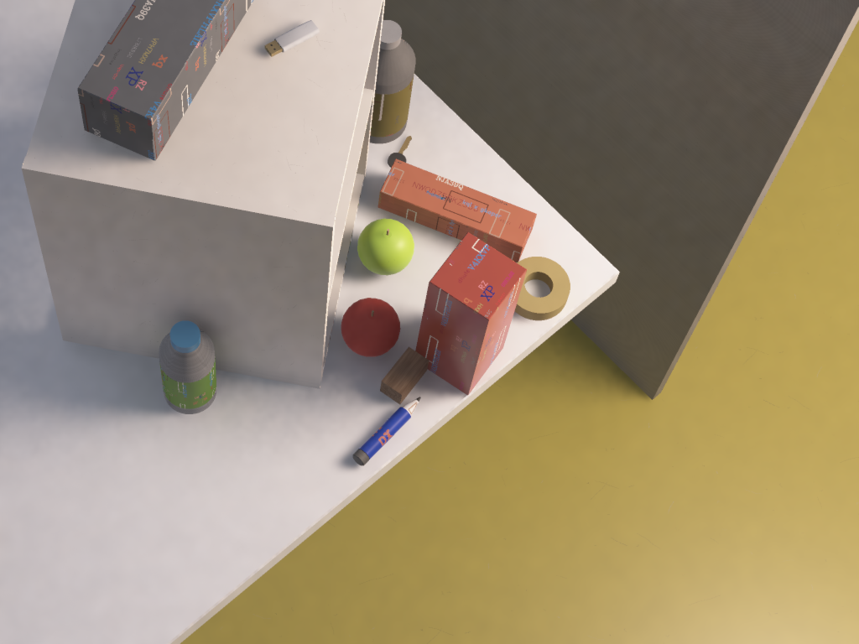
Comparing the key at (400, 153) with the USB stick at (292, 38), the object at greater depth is the key.
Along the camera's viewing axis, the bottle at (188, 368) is 175 cm out.
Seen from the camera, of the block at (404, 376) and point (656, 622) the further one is point (656, 622).
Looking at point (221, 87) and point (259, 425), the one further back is point (259, 425).
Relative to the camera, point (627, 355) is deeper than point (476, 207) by 79 cm.
